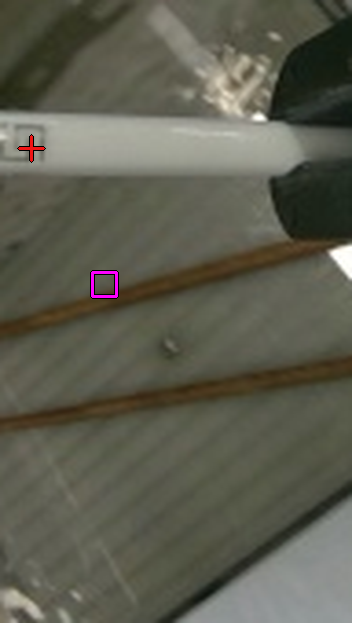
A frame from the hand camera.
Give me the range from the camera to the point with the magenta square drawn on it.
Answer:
~316 mm
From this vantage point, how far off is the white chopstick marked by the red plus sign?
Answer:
~82 mm
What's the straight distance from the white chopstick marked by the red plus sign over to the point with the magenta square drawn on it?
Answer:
~234 mm
